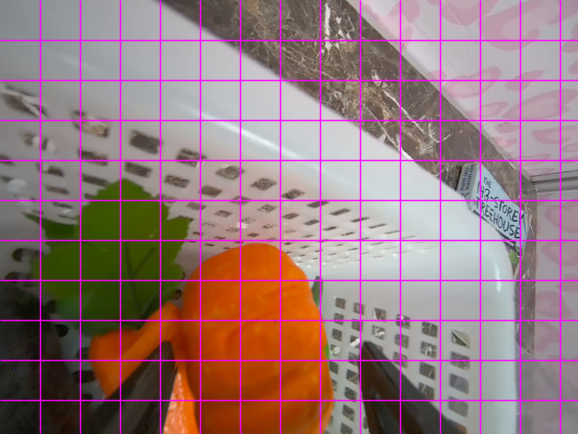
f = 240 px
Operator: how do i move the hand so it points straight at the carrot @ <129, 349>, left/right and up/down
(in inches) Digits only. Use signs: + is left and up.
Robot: (1.8, 0.5)
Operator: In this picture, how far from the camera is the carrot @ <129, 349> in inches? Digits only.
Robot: 3.2
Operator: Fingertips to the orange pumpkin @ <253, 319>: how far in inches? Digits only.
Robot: 0.7
